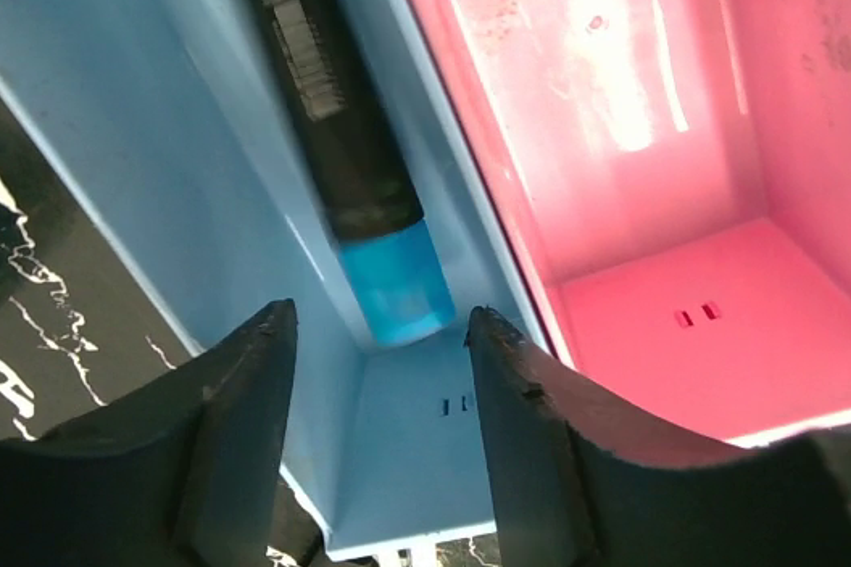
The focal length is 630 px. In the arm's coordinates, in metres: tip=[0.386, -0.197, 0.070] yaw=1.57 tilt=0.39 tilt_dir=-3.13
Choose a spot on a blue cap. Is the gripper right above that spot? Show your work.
Blue cap: at (395, 273)
Spot straight below the gripper: (386, 257)
Error right in the picture: about 0.002 m
Error up in the picture: about -0.004 m
Picture right, in the arm's axes = (cos(yaw), sin(yaw)) = (cos(1.57), sin(1.57)) = (0.001, 1.000)
Picture up, in the arm's axes = (-sin(yaw), cos(yaw)) = (-1.000, 0.001)
Move = error right * picture right + error up * picture up = 0.002 * (0.001, 1.000) + (-0.004) * (-1.000, 0.001) = (0.004, 0.002) m
New position = tip + move = (0.386, -0.197) + (0.004, 0.002) = (0.390, -0.195) m
Distance to move = sqrt(0.004^2 + 0.002^2) = 0.004 m
Lined up (within 0.02 m)? 0.004 < 0.02, so yes
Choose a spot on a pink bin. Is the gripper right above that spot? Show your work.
Pink bin: at (660, 15)
Spot straight below the gripper: (386, 257)
Error right in the picture: about 0.071 m
Error up in the picture: about 0.061 m
Picture right, in the arm's axes = (cos(yaw), sin(yaw)) = (cos(1.57), sin(1.57)) = (0.001, 1.000)
Picture up, in the arm's axes = (-sin(yaw), cos(yaw)) = (-1.000, 0.001)
Move = error right * picture right + error up * picture up = 0.071 * (0.001, 1.000) + 0.061 * (-1.000, 0.001) = (-0.061, 0.071) m
New position = tip + move = (0.386, -0.197) + (-0.061, 0.071) = (0.325, -0.126) m
Distance to move = sqrt((-0.061)^2 + 0.071^2) = 0.094 m
Lined up (within 0.02 m)? 0.094 >= 0.02, so no
